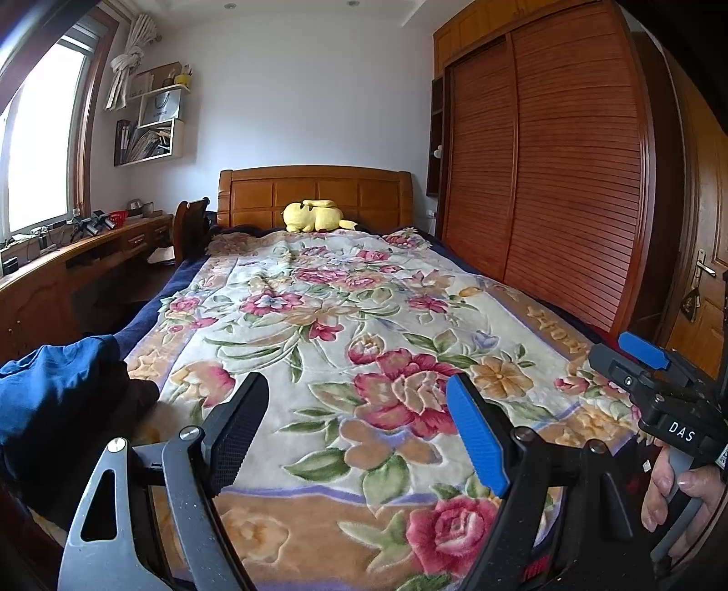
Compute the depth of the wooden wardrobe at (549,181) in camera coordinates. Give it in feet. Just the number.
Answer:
2.8
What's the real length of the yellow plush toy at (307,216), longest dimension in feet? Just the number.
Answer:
1.3
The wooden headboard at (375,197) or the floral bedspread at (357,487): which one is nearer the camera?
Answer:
floral bedspread
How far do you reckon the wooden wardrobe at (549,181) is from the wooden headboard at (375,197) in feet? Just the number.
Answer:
4.4
